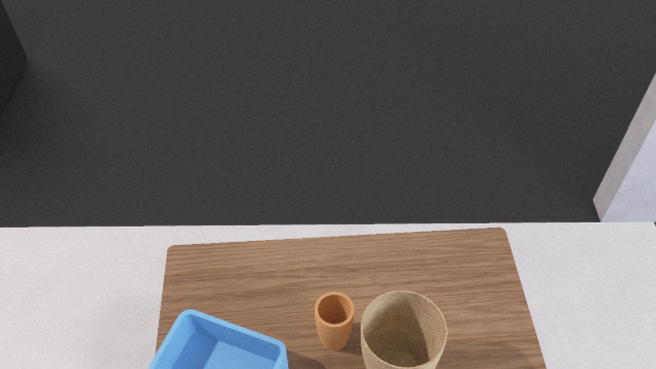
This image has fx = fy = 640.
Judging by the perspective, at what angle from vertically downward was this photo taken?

40°.

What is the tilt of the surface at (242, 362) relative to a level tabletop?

0°.

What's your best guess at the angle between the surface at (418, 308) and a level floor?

87°.

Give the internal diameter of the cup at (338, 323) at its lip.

38 mm.

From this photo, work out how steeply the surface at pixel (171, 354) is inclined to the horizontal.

90°.

